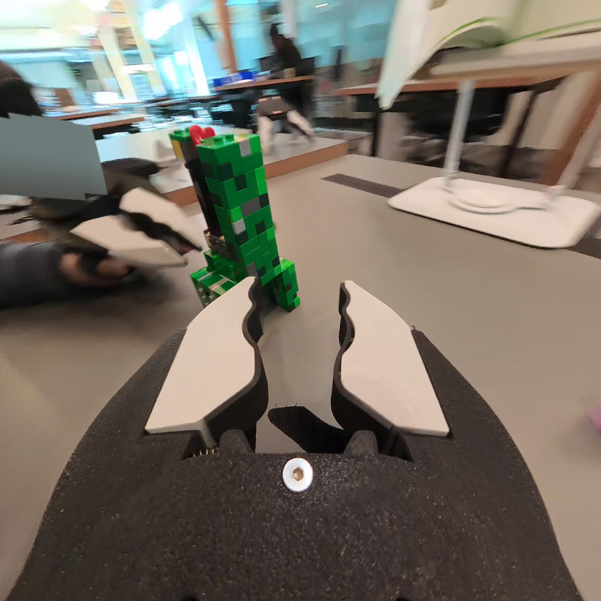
Need to know the nearer one: the model @ (240,208) or pixel (139,6).
=> model @ (240,208)
Checking: how far is pixel (248,319) from my camera right now (millimetres)? Leave out the unit.
=> 97
Which of the two, pixel (124,127) or pixel (235,216), is further from the camera?
=> pixel (124,127)
Who's closer to the camera, pixel (467,144) or pixel (529,304)?
=> pixel (529,304)
Please tell me the depth of pixel (531,37) as seen from the camera. In millimetres, please. Leave out the unit.
=> 245
Not the pixel distance, the real one: how far is the model @ (240,208) from pixel (467,144) (millimetres)? Leave out the unit.
=> 4127
